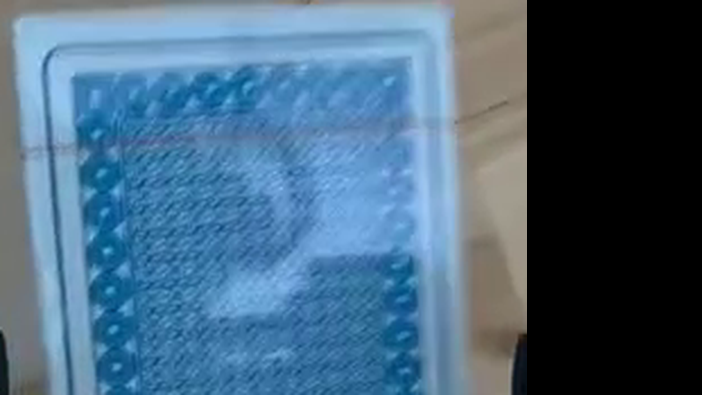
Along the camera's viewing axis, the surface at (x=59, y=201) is 0.098 m out.
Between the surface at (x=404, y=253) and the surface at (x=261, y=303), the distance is 0.023 m.
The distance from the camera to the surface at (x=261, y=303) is 0.104 m.
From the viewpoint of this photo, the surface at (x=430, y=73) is 0.112 m away.
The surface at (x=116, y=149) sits 0.099 m from the camera.
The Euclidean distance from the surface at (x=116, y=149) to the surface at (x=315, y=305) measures 0.036 m.
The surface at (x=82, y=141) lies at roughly 0.098 m from the camera.
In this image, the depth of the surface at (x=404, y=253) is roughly 0.111 m.
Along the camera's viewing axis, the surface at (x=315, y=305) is 0.107 m out.
